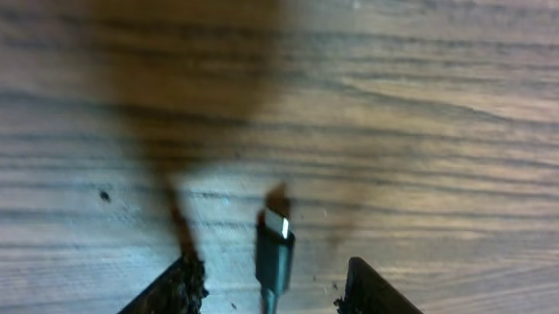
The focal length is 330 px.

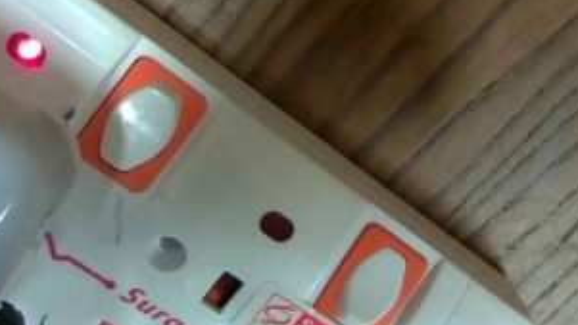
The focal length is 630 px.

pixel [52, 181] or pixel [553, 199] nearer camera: pixel [52, 181]
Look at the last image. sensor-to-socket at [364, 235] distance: 12.3 centimetres
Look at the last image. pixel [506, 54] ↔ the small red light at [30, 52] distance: 9.5 centimetres
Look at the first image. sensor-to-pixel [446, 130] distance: 9.4 centimetres
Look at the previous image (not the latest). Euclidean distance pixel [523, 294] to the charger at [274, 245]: 13.8 centimetres
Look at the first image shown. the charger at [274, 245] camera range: 9.7 centimetres
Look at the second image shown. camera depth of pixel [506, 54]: 13.1 centimetres
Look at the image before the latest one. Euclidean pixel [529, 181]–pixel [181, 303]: 12.1 centimetres
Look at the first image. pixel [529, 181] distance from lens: 11.4 centimetres
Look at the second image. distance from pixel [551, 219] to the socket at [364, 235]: 5.2 centimetres
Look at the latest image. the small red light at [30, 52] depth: 11.3 centimetres
